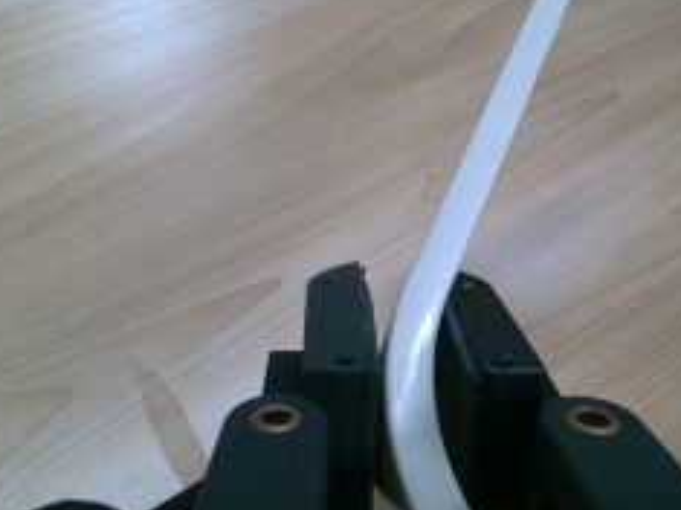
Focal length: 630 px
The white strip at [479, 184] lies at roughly 10 centimetres from the camera.
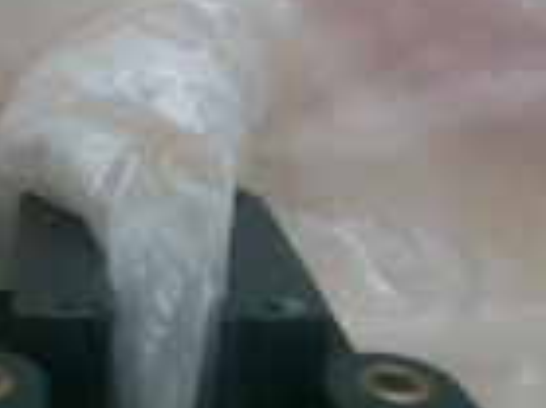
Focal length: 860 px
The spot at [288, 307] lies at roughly 8 centimetres from the camera.
